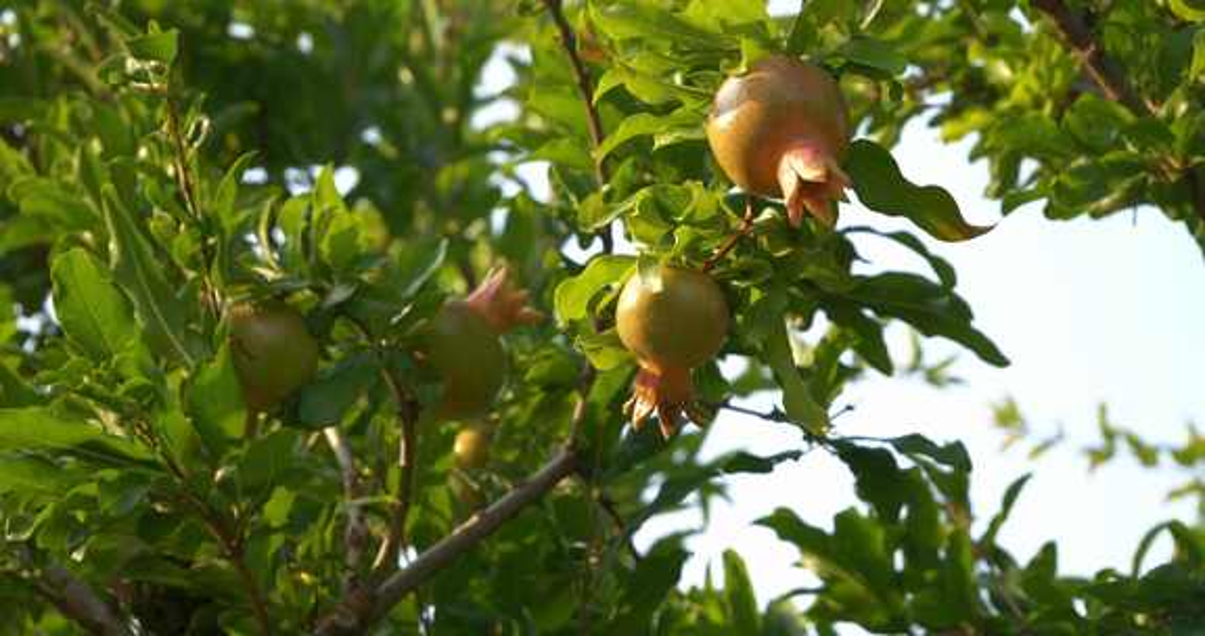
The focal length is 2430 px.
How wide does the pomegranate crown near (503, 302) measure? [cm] It's about 2.5 cm across.
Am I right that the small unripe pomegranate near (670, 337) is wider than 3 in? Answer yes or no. no
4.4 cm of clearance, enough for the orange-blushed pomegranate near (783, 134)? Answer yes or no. no
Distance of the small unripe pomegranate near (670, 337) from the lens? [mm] Its depth is about 1036 mm.
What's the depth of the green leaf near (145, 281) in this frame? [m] 1.159 m from the camera.
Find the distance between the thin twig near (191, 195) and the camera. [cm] It's roughly 120.7 cm from the lens.
